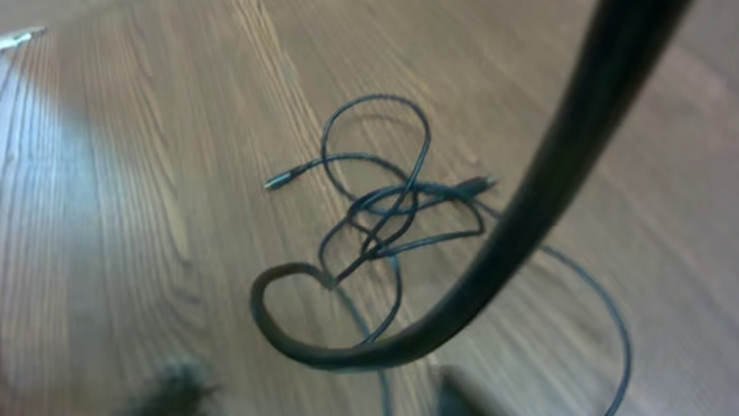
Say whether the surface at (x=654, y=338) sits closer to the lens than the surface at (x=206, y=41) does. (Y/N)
Y

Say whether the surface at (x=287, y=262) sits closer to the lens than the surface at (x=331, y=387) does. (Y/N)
N

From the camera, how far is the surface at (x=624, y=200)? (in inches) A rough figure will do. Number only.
18

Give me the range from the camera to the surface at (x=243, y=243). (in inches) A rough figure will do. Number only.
18

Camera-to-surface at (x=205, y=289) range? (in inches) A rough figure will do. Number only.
17

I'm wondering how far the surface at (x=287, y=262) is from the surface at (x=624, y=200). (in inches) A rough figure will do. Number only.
12

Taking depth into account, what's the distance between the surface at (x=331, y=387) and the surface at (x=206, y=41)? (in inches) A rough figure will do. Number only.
18

